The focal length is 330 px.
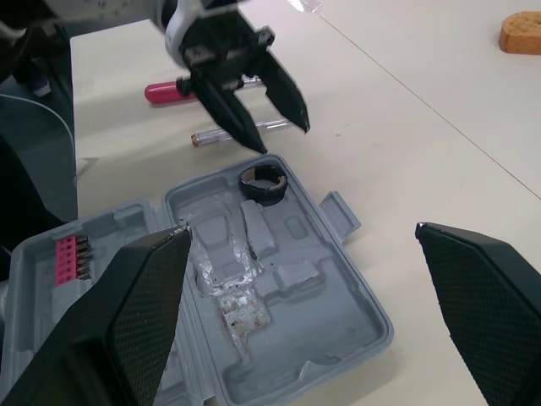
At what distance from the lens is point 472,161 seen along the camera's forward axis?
342 mm

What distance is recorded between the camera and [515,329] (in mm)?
61

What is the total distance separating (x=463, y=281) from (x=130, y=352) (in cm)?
7.4

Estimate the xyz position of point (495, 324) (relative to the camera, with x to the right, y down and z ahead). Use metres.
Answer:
(0.046, 0.025, 0.067)

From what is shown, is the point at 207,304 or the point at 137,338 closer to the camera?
the point at 137,338

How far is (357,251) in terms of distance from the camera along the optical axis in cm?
28.4

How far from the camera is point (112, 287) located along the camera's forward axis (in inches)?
2.48

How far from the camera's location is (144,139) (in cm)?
39.6

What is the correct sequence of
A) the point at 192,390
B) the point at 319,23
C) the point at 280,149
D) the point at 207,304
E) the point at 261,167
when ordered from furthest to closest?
the point at 319,23
the point at 280,149
the point at 261,167
the point at 207,304
the point at 192,390

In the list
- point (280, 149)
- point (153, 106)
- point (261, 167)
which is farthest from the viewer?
point (153, 106)

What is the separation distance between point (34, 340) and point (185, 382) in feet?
0.40

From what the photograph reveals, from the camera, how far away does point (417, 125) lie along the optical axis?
0.38m

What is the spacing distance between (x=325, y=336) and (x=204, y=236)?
128mm

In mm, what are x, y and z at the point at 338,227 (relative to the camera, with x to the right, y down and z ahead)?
(56, 20, 275)

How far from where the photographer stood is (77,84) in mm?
491

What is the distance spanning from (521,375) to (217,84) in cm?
23.9

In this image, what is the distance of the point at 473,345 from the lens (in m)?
0.07

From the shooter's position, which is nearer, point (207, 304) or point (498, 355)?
point (498, 355)

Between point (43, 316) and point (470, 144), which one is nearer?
point (43, 316)

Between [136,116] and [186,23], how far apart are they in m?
0.22

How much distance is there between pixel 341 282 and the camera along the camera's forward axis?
0.25 metres

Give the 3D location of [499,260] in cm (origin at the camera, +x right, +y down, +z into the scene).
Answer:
(4.7, 1.2, 6.8)

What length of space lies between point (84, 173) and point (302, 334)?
0.29 meters
